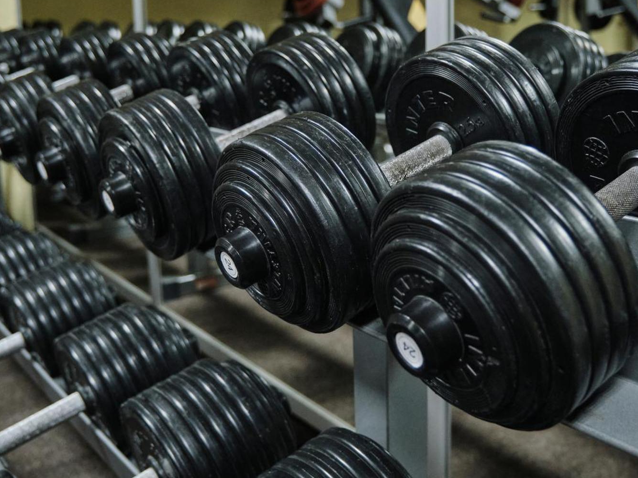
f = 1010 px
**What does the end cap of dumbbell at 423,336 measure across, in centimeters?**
about 5.3 cm

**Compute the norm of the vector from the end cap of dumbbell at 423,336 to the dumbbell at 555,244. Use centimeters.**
about 11.5 cm

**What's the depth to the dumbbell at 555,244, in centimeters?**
about 70.7 cm

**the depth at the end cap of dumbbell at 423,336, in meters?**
about 0.725 m

